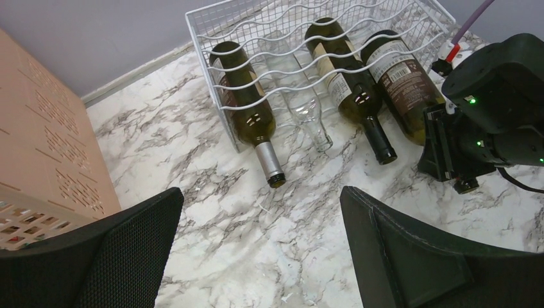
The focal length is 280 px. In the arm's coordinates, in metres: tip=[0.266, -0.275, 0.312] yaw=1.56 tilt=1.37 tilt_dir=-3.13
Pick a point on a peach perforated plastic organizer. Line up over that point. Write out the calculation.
Peach perforated plastic organizer: at (57, 192)
Spot straight below the gripper: (283, 266)
Error right in the picture ≈ -0.265 m
Error up in the picture ≈ 0.067 m
Picture right, in the arm's axes = (cos(yaw), sin(yaw)) = (cos(1.56), sin(1.56)) = (0.011, 1.000)
Picture up, in the arm's axes = (-sin(yaw), cos(yaw)) = (-1.000, 0.011)
Move = error right × picture right + error up × picture up = -0.265 × (0.011, 1.000) + 0.067 × (-1.000, 0.011) = (-0.070, -0.264) m
Goal = tip + move = (0.266, -0.275) + (-0.070, -0.264) = (0.196, -0.539) m
Length of the move = √((-0.070)² + (-0.264)²) = 0.273 m
Already lined up (within 0.02 m)? 0.273 ≥ 0.02, so no
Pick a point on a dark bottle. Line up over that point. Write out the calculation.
Dark bottle: at (410, 93)
Spot straight below the gripper: (283, 266)
Error right in the picture ≈ 0.198 m
Error up in the picture ≈ 0.222 m
Picture right, in the arm's axes = (cos(yaw), sin(yaw)) = (cos(1.56), sin(1.56)) = (0.011, 1.000)
Picture up, in the arm's axes = (-sin(yaw), cos(yaw)) = (-1.000, 0.011)
Move = error right × picture right + error up × picture up = 0.198 × (0.011, 1.000) + 0.222 × (-1.000, 0.011) = (-0.220, 0.200) m
Goal = tip + move = (0.266, -0.275) + (-0.220, 0.200) = (0.046, -0.075) m
Length of the move = √((-0.220)² + 0.200²) = 0.297 m
Already lined up (within 0.02 m)? 0.297 ≥ 0.02, so no
